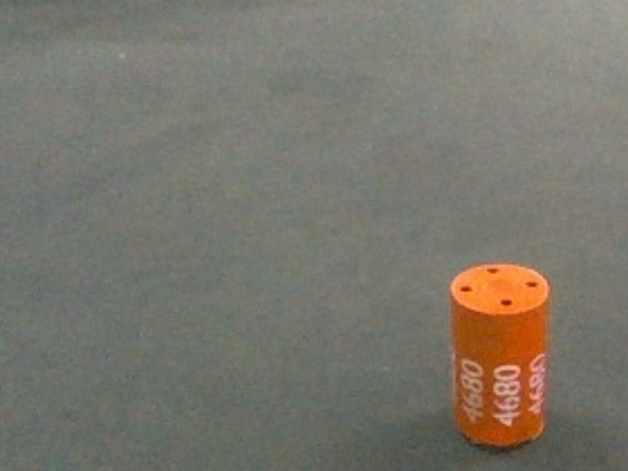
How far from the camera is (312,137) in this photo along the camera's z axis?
2.750ft

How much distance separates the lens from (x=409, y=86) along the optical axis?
962mm

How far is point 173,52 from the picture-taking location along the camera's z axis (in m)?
1.12

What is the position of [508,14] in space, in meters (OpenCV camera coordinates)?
(0.260, -0.298, 1.209)

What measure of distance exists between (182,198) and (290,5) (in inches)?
25.90

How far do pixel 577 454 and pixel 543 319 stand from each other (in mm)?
71

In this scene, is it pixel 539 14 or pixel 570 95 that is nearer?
pixel 570 95

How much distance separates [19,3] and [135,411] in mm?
1041

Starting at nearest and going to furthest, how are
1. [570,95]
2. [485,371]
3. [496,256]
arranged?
[485,371], [496,256], [570,95]

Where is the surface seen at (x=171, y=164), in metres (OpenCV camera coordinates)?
(-0.116, -0.058, 0.798)

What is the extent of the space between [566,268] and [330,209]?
0.19 metres

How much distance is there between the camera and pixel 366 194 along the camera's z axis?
28.28 inches

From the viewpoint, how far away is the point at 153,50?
1129 millimetres

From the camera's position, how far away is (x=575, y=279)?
565 millimetres

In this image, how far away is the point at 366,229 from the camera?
656 mm

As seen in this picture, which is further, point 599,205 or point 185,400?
point 599,205

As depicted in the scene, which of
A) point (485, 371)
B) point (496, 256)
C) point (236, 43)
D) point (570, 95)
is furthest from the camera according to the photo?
point (236, 43)

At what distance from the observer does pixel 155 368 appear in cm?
51.1

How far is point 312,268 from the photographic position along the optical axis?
609 millimetres

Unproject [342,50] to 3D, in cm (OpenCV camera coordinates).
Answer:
(3.6, -21.6, 108.7)

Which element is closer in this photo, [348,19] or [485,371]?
[485,371]

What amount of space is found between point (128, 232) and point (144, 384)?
0.20 metres

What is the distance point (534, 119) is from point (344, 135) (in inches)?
7.19
